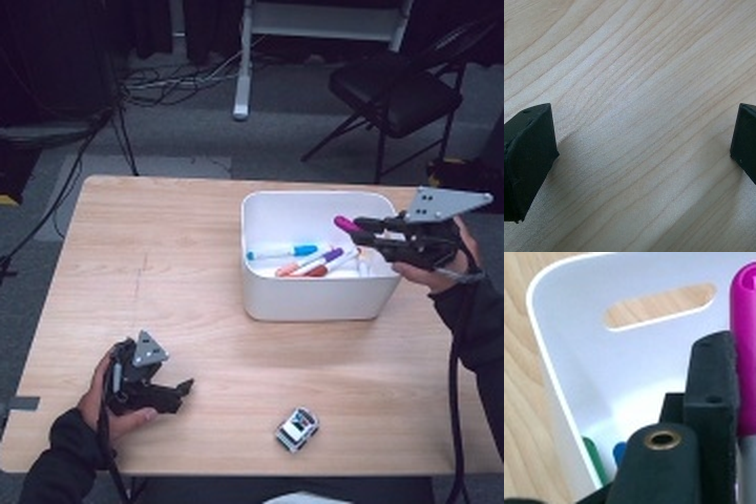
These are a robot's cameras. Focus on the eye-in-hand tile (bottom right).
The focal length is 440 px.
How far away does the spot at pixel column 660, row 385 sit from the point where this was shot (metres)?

It's roughly 0.350 metres from the lens.

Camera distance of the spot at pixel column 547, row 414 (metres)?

0.356 metres or so.

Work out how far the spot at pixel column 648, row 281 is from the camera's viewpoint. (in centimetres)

About 26.8 centimetres from the camera.

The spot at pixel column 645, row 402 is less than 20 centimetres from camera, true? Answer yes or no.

no

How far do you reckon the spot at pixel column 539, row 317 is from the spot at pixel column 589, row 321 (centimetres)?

Somewhere around 5.4 centimetres.

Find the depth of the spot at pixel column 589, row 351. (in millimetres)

293 millimetres.

